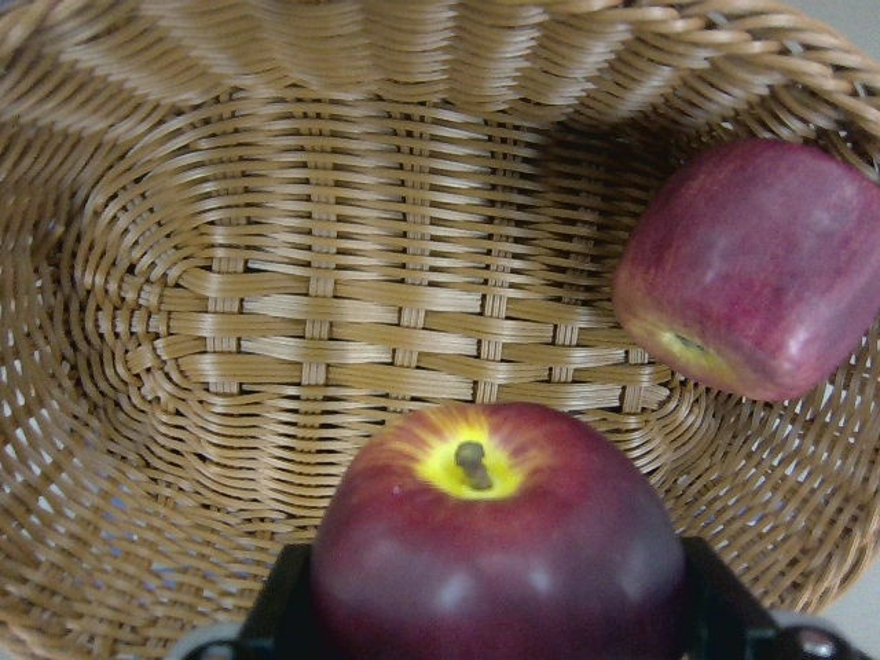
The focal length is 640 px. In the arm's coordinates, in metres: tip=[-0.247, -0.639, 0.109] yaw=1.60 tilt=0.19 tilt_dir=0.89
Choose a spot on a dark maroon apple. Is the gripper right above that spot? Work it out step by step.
Dark maroon apple: pixel (495, 543)
Going straight down, the gripper lands at: (439, 424)
Gap right in the picture ≈ -0.006 m (measured parallel to the ground, though from here the point appears right of the landing spot)
Gap up in the picture ≈ 0.025 m (measured parallel to the ground, though from here the point appears below the landing spot)
Picture right, in the arm's axes = (cos(yaw), sin(yaw)) = (cos(1.60), sin(1.60)) = (-0.029, 1.000)
Picture up, in the arm's axes = (-sin(yaw), cos(yaw)) = (-1.000, -0.029)
Move = gap right × picture right + gap up × picture up = -0.006 × (-0.029, 1.000) + 0.025 × (-1.000, -0.029) = (-0.025, -0.007) m
New position = tip + move = (-0.247, -0.639) + (-0.025, -0.007) = (-0.272, -0.646) m
Distance to move = √((-0.025)² + (-0.007)²) = 0.026 m
Lined up (within 0.02 m)? 0.026 ≥ 0.02, so no
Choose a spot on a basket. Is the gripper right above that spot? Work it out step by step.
Basket: pixel (277, 316)
Going straight down, the gripper lands at: (439, 424)
Gap right in the picture ≈ -0.060 m
Gap up in the picture ≈ 0.047 m
Picture right, in the arm's axes = (cos(yaw), sin(yaw)) = (cos(1.60), sin(1.60)) = (-0.029, 1.000)
Picture up, in the arm's axes = (-sin(yaw), cos(yaw)) = (-1.000, -0.029)
Move = gap right × picture right + gap up × picture up = -0.060 × (-0.029, 1.000) + 0.047 × (-1.000, -0.029) = (-0.045, -0.061) m
New position = tip + move = (-0.247, -0.639) + (-0.045, -0.061) = (-0.292, -0.700) m
Distance to move = √((-0.045)² + (-0.061)²) = 0.076 m
Lined up (within 0.02 m)? 0.076 ≥ 0.02, so no
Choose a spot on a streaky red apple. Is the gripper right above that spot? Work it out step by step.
Streaky red apple: pixel (755, 268)
Going straight down, the gripper lands at: (439, 424)
Gap right in the picture ≈ 0.084 m
Gap up in the picture ≈ 0.067 m
Picture right, in the arm's axes = (cos(yaw), sin(yaw)) = (cos(1.60), sin(1.60)) = (-0.029, 1.000)
Picture up, in the arm's axes = (-sin(yaw), cos(yaw)) = (-1.000, -0.029)
Move = gap right × picture right + gap up × picture up = 0.084 × (-0.029, 1.000) + 0.067 × (-1.000, -0.029) = (-0.069, 0.082) m
New position = tip + move = (-0.247, -0.639) + (-0.069, 0.082) = (-0.316, -0.557) m
Distance to move = √((-0.069)² + 0.082²) = 0.107 m
Lined up (within 0.02 m)? 0.107 ≥ 0.02, so no
